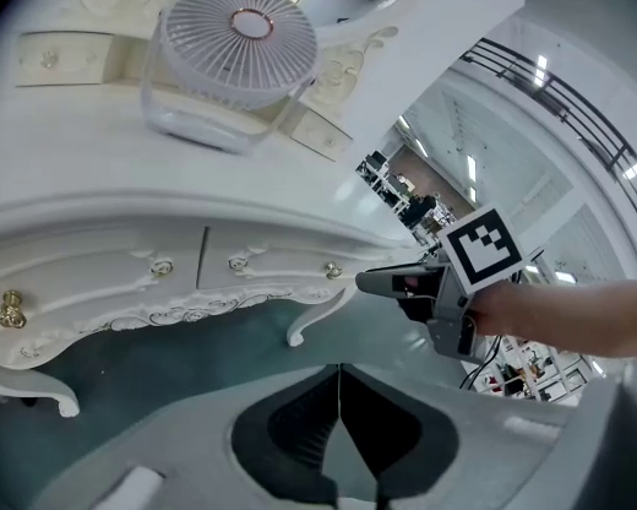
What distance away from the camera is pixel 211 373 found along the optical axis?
0.618 m

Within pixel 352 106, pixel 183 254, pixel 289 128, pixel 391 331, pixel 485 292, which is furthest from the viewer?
pixel 391 331

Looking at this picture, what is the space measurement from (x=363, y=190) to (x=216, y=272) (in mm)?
396

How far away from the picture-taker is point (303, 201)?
212mm

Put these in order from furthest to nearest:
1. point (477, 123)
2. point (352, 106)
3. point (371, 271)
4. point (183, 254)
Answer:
point (477, 123)
point (352, 106)
point (371, 271)
point (183, 254)

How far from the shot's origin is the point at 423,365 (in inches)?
53.76

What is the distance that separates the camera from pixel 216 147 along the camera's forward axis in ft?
0.590

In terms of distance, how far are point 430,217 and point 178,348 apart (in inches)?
222.66

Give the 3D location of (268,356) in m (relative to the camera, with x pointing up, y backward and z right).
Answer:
(-0.471, -0.795, -0.245)

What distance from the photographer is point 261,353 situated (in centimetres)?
78.6

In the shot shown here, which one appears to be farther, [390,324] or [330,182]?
[390,324]

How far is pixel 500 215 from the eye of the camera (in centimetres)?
11.5

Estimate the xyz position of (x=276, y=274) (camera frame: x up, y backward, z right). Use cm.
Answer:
(-2.9, -28.9, -6.7)

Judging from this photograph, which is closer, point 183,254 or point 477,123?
point 183,254

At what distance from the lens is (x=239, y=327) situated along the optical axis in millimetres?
816

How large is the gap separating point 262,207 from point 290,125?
0.342 meters

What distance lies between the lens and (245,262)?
0.229m

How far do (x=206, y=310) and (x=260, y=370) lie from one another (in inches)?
25.22

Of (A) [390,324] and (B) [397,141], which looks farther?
(B) [397,141]

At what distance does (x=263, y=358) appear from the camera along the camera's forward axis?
0.775 metres

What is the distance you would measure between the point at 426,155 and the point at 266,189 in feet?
19.569

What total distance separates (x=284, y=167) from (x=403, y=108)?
0.692m

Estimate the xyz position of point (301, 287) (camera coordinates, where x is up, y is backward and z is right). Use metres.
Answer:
(-0.064, -0.361, -0.033)
